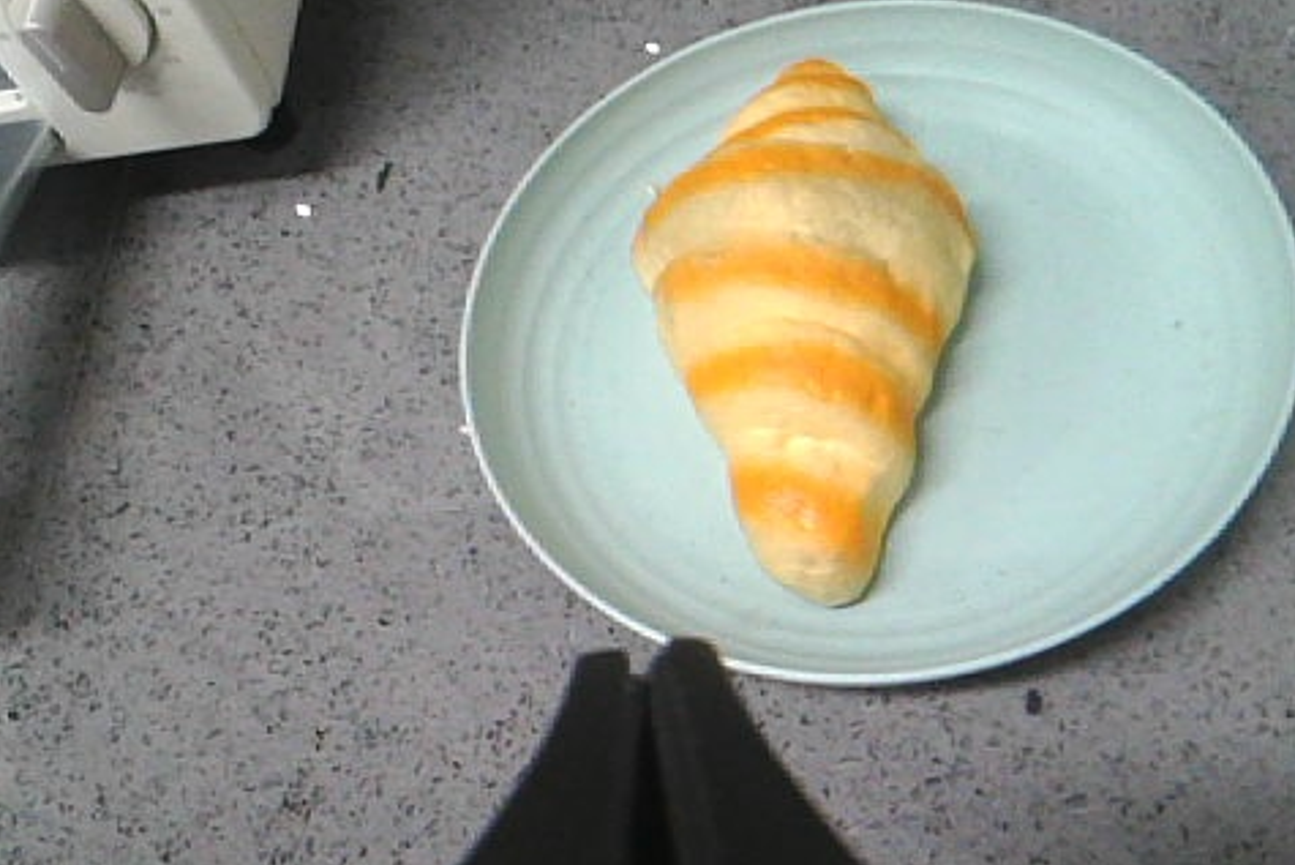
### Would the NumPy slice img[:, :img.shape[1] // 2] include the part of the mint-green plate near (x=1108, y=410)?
no

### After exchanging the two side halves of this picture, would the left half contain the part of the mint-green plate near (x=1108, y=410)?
yes

